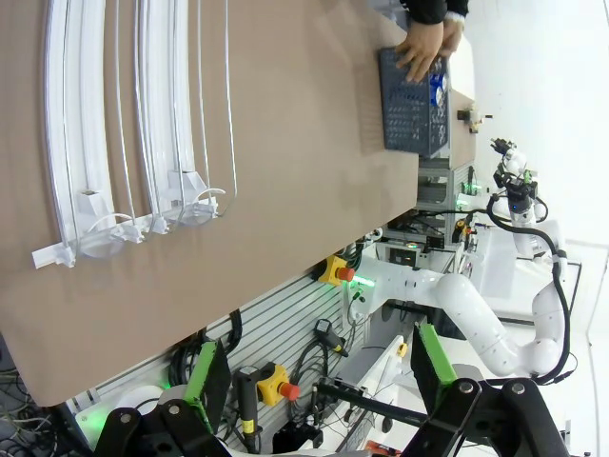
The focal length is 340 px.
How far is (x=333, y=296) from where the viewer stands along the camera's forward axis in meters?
1.064

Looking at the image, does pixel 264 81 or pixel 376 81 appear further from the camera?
pixel 376 81

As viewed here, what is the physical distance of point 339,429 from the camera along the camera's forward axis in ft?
3.403

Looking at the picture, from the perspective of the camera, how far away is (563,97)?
3.241m

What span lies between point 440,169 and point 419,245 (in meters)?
0.729

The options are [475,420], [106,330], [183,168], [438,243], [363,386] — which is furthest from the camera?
[438,243]

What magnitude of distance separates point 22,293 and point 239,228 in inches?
12.35

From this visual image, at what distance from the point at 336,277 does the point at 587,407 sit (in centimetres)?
426.7

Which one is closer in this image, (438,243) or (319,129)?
(319,129)

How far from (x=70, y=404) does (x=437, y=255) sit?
116.70 inches

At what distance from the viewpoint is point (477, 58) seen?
3743 mm

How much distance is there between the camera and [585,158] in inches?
130.89

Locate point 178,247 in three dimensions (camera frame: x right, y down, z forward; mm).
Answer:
(-169, 1, 414)

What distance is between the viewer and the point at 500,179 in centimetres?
97.3

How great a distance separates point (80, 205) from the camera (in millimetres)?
287

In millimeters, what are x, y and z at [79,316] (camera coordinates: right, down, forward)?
(-251, 76, 308)

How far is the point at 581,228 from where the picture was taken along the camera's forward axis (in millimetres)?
3644

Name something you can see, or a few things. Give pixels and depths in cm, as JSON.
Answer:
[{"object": "basket", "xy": [413, 105], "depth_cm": 80.2}, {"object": "dispenser", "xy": [158, 124], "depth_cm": 35.1}]
